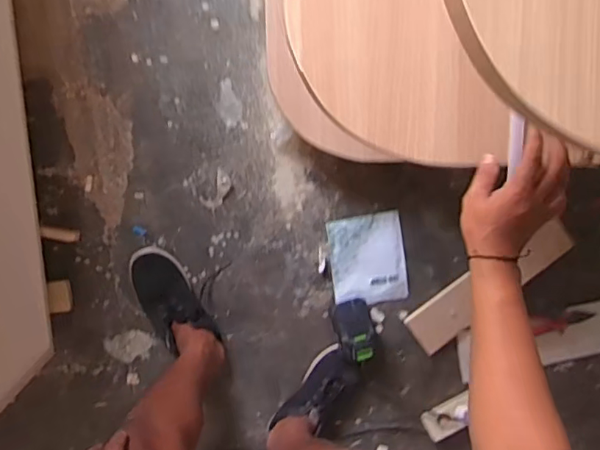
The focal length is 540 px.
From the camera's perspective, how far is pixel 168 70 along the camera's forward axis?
1.046m

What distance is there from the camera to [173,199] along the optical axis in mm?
1083

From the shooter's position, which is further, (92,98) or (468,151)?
(92,98)

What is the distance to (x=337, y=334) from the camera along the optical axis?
44.48 inches

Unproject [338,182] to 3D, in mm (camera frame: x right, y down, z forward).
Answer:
(80, -88, 1127)

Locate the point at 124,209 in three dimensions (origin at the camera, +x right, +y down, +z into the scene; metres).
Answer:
(-0.348, -0.030, 1.077)

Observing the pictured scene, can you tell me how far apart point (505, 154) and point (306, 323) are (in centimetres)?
63.1

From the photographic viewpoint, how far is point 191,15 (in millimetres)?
1042

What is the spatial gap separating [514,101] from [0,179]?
89.7 centimetres

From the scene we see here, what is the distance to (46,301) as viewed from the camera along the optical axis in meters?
1.038

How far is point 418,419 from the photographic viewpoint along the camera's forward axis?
1209 mm

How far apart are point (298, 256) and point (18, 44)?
0.662m

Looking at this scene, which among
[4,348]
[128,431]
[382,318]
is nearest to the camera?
[128,431]

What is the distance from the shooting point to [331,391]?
1120 mm

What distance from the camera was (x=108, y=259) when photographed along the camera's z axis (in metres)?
1.083

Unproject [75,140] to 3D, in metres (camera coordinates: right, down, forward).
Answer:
(-0.431, -0.163, 1.042)

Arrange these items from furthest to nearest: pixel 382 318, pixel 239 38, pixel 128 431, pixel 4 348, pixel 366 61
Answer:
1. pixel 382 318
2. pixel 239 38
3. pixel 4 348
4. pixel 128 431
5. pixel 366 61

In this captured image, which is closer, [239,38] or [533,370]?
[533,370]

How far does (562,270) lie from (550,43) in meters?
1.010

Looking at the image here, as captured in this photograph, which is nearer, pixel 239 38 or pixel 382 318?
pixel 239 38

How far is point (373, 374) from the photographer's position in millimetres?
1198

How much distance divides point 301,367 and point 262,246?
27.6 centimetres

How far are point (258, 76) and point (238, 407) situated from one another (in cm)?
70.0
